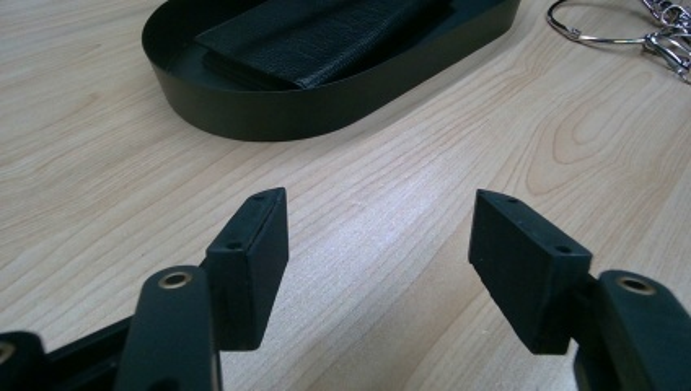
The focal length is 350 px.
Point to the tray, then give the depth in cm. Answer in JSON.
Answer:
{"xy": [269, 114], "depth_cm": 17.4}

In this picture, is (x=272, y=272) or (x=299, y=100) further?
(x=299, y=100)

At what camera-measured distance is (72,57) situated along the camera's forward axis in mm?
240

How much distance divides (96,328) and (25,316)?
28 mm

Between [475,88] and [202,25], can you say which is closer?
[475,88]

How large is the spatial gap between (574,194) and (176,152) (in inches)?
7.80

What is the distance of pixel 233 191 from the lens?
0.542 feet

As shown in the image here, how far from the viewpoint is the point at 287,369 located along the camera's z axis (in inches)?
4.59

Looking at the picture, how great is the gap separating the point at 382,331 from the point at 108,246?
0.381ft

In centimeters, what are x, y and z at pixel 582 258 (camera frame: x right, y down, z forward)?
(4.5, 1.2, 6.7)

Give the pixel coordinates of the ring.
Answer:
(603, 28)

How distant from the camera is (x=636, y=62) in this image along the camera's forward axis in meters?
0.25

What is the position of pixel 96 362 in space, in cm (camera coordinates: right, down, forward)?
(-4.3, 2.9, 6.1)

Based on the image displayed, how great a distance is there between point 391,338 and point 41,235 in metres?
0.15

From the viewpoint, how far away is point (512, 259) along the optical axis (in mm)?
80

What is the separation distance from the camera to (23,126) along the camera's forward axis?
193 millimetres

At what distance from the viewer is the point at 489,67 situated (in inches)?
9.40

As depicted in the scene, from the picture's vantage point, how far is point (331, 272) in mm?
139

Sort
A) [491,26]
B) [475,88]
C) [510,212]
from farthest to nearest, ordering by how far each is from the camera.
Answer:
[491,26], [475,88], [510,212]
